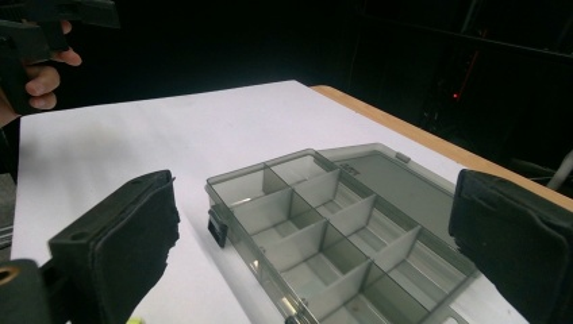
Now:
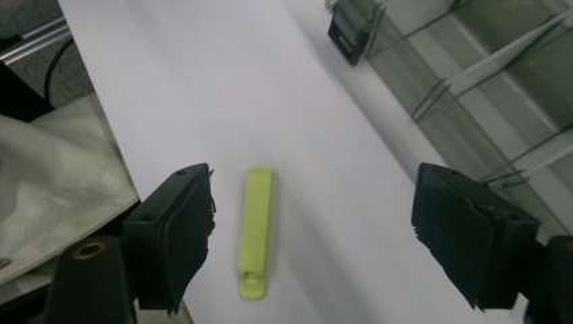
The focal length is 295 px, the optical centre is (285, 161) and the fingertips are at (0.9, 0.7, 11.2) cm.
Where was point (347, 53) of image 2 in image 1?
[218, 239]
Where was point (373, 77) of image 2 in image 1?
[236, 256]
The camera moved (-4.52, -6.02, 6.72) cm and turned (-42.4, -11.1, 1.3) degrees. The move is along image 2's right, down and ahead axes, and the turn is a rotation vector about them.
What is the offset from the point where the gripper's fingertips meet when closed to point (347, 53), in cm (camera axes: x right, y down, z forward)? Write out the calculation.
Match in image 1: (218, 239)
Lens distortion: small
With the camera's turn undone = (218, 239) rotated by (42.4, 11.1, -1.3) degrees = (275, 8)
Disparity in x = 275 − 347 = -72 px
Pixels from centre = 275 − 285 = -10 px
Depth = (focal length × move right − pixels from centre × move ahead) ÷ disparity = (295 × (-4.52) − (-10) × 6.72) ÷ (-72) = (-1333.4 − (-67.2)) ÷ (-72) = -1266.2 ÷ (-72) = 17.6 cm
Right of the camera = (x − centre x) × depth ÷ focal length = (347 − 285) × 17.6 ÷ 295 = 3.7 cm
Down from the camera = (y − centre y) × depth ÷ focal length = (53 − 161) × 17.6 ÷ 295 = -6.4 cm
Offset = (right, down, depth) − fingertips = (3.7, -6.4, 17.6) − (0.9, 0.7, 11.2) = (2.8, -7.1, 6.4) cm
Between the fingers? no
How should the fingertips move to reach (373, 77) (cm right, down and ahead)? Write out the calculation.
Match in image 1: (236, 256)
Lens distortion: small
With the camera's turn undone = (236, 256) rotated by (42.4, 11.1, -1.3) degrees = (295, 26)
Disparity in x = 295 − 373 = -78 px
Pixels from centre = 295 − 285 = 10 px
Depth = (focal length × move right − pixels from centre × move ahead) ÷ disparity = (295 × (-4.52) − 10 × 6.72) ÷ (-78) = (-1333.4 − 67.2) ÷ (-78) = -1400.6 ÷ (-78) = 18.0 cm
Right of the camera = (x − centre x) × depth ÷ focal length = (373 − 285) × 18.0 ÷ 295 = 5.4 cm
Down from the camera = (y − centre y) × depth ÷ focal length = (77 − 161) × 18.0 ÷ 295 = -5.1 cm
Offset = (right, down, depth) − fingertips = (5.4, -5.1, 18.0) − (0.9, 0.7, 11.2) = (4.5, -5.8, 6.8) cm
Between the fingers? no
